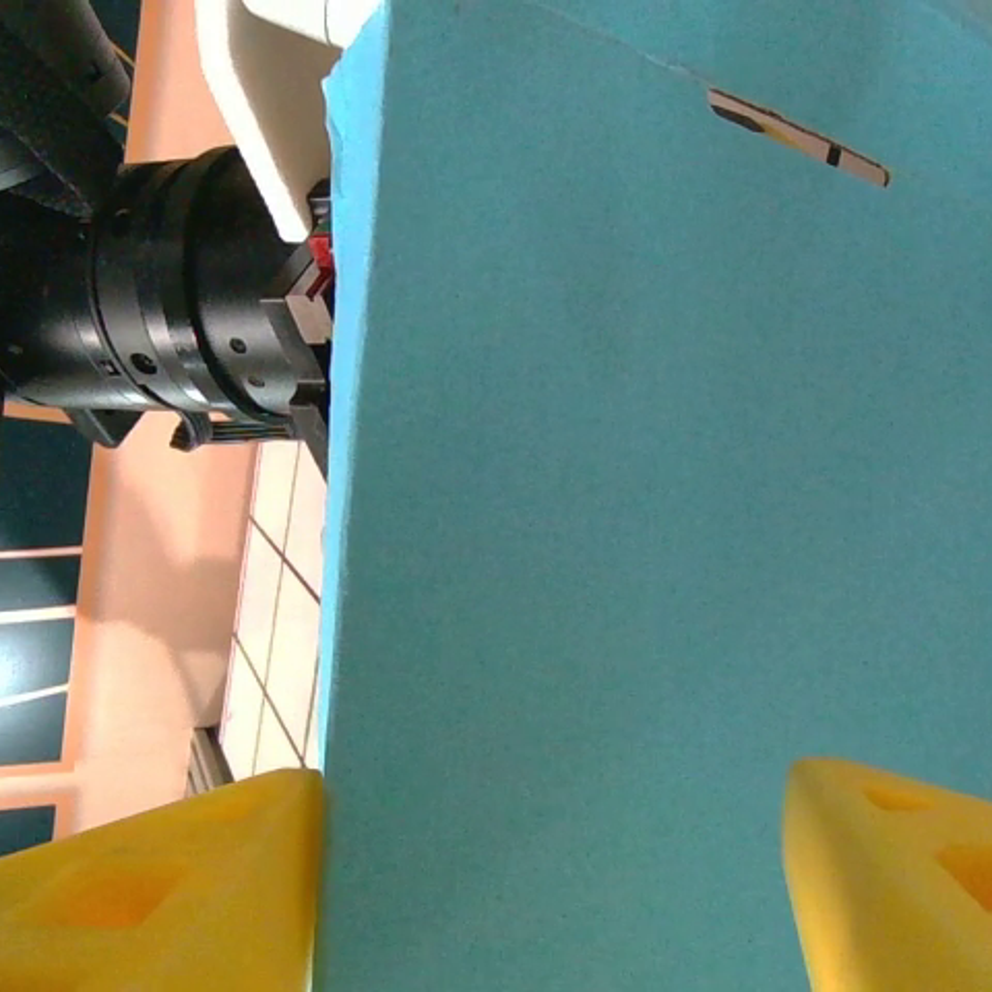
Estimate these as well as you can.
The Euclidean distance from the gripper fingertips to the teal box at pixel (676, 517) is 0.042 m.
